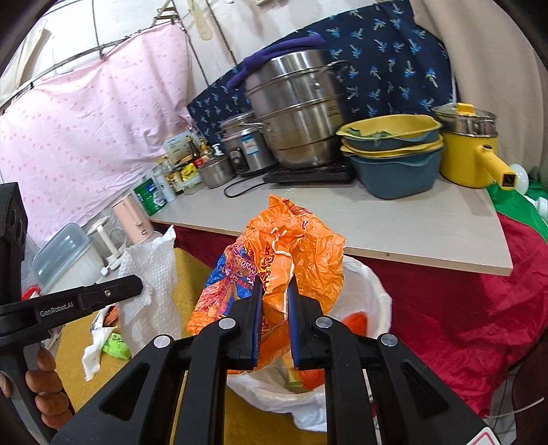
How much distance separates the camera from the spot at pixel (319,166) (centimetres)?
Around 54.3 centimetres.
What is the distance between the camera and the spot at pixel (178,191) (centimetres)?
Around 114.2 centimetres.
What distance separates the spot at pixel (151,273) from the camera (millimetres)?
Around 174 millimetres.
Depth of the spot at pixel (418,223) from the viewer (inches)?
Around 11.9 inches.
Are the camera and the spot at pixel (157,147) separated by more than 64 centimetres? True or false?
True.
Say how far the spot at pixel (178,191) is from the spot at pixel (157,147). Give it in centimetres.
Around 34.6 centimetres.
